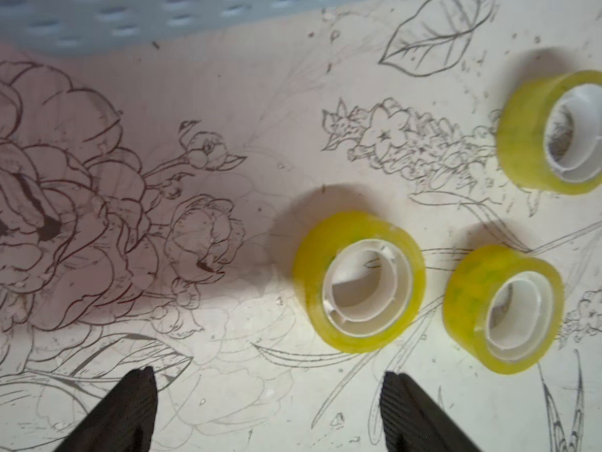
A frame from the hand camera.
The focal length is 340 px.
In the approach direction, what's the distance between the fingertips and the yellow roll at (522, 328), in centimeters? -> 4.6 cm
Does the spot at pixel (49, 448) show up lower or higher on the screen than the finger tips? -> lower
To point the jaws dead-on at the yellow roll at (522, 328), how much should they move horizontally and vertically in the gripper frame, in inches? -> 4.3 in to the right and 1.1 in down
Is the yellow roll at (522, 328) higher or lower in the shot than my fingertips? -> higher
